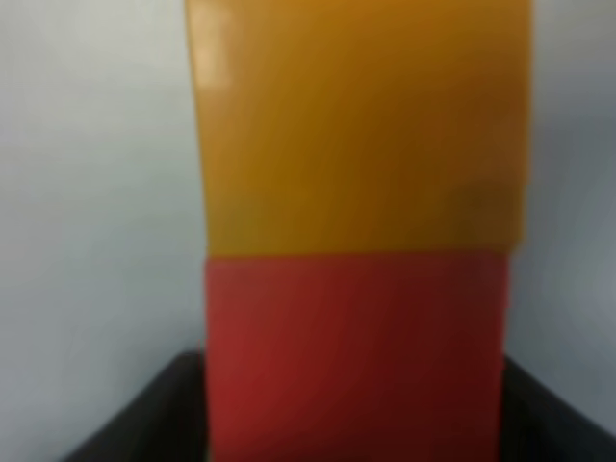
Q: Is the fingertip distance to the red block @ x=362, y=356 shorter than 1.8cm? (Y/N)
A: N
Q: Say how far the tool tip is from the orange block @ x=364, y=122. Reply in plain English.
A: The Euclidean distance from the gripper fingertips to the orange block @ x=364, y=122 is 5.7cm.
